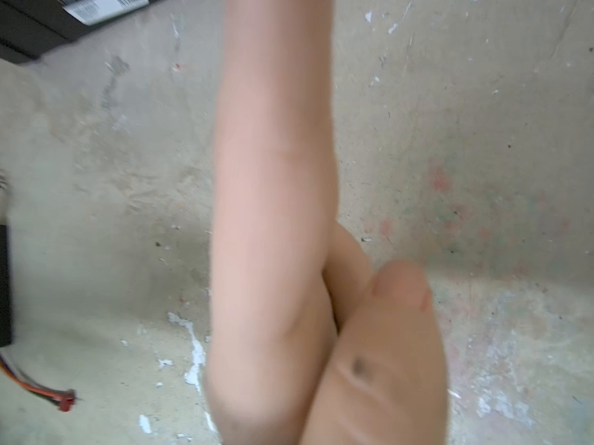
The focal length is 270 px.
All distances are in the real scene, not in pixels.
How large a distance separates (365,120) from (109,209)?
10.82 inches

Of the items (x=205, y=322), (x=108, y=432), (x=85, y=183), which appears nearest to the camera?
(x=205, y=322)

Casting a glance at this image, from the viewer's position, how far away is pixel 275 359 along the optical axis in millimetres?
63

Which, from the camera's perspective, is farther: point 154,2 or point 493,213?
point 154,2

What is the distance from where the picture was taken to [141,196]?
28.3cm

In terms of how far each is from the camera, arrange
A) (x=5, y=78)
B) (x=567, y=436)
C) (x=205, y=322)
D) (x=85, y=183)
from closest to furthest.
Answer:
(x=567, y=436) < (x=205, y=322) < (x=85, y=183) < (x=5, y=78)

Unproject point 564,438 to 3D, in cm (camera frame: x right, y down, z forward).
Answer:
(15.5, 11.7, 14.5)

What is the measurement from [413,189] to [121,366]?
0.31 metres

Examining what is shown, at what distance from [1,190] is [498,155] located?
55.9 centimetres

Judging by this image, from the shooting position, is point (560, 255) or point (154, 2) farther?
point (154, 2)

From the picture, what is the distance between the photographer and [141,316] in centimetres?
27.3

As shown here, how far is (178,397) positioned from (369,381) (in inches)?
10.11

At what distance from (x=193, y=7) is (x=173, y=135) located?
12.0 cm

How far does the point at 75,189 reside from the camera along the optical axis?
32.2 centimetres

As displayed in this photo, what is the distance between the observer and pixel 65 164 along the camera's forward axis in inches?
13.08

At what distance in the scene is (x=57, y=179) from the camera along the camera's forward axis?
0.34 m

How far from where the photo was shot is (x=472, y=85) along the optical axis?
0.577 feet

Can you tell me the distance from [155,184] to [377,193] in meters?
0.22

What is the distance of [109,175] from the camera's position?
0.30m

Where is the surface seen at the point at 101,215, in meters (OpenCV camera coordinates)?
(-0.210, -0.007, 0.303)

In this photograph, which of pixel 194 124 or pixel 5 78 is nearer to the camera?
pixel 194 124

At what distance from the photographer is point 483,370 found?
0.16m

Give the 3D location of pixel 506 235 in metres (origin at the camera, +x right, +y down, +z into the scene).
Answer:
(0.133, 0.008, 0.163)
